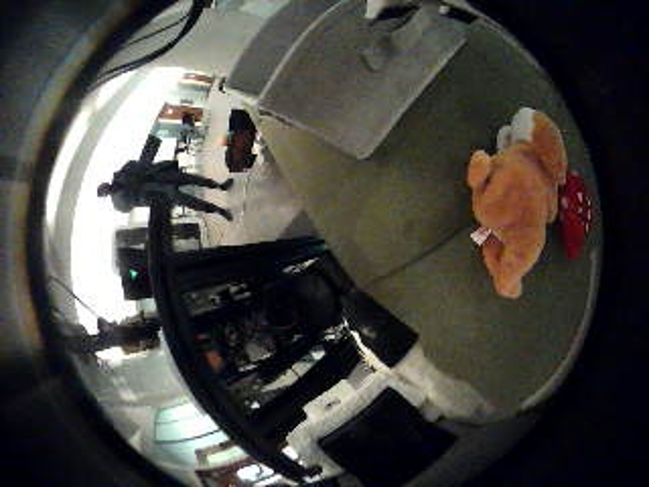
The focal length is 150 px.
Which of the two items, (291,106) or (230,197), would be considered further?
(230,197)

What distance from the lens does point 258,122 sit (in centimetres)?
42.4

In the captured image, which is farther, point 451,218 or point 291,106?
point 451,218

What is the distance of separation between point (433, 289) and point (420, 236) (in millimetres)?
76

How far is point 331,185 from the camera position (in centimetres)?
26.0

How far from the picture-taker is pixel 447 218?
15.5 centimetres

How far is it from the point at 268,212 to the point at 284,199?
9.52 inches

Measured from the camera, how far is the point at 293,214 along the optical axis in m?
1.05

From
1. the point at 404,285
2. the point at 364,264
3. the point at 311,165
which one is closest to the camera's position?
the point at 404,285

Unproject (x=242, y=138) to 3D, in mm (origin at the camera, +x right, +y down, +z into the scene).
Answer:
(-538, -682, 841)

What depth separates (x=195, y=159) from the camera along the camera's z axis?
12.786 ft

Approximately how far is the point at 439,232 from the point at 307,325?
508 millimetres

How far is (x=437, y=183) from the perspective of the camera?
6.15 inches

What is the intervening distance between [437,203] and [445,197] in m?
0.01

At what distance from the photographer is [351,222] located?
245 millimetres

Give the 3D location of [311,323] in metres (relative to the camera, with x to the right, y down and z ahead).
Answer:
(-0.036, 0.295, 0.488)

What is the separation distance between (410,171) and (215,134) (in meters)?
4.00

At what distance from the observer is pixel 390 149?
185mm

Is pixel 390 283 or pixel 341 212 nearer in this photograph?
pixel 390 283

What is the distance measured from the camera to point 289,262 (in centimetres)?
30.2

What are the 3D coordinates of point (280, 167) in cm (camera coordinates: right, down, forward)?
(-10.3, -18.2, 35.6)

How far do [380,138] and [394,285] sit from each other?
21.5cm

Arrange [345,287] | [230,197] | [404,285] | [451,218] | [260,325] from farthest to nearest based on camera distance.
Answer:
[230,197] > [260,325] > [345,287] > [404,285] > [451,218]
